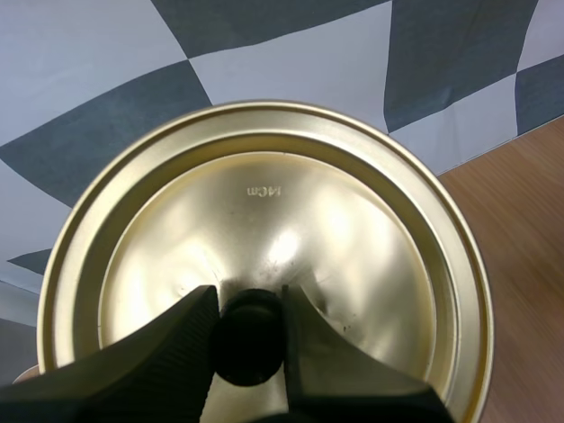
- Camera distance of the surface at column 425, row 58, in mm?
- Estimated at 313 millimetres.
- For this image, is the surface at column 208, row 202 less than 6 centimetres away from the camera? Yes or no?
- No.
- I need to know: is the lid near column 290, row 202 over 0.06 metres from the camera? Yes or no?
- Yes.
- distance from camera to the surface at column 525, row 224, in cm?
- About 36.4 centimetres from the camera.
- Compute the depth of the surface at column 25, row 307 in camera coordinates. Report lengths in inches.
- It's roughly 18.2 inches from the lens.
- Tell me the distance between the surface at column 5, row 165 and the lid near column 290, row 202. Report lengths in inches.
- 9.9 inches or so.
